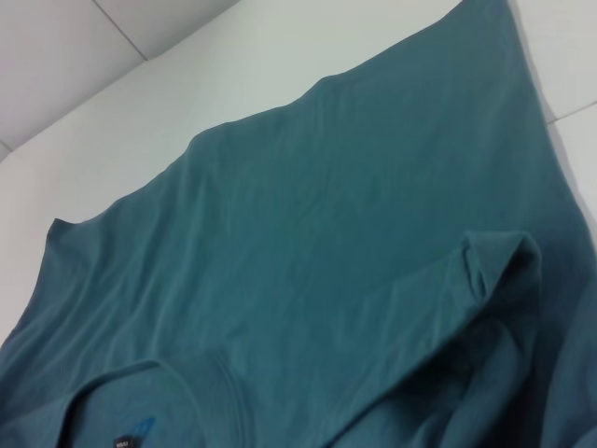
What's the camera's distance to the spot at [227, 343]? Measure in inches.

14.6 inches

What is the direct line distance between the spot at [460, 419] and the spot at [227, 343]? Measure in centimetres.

17.2 centimetres

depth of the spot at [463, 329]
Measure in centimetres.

27.1 centimetres

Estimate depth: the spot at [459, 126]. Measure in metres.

0.376 metres

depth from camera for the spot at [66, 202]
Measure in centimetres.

74.0 centimetres

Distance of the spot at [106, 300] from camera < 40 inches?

yes

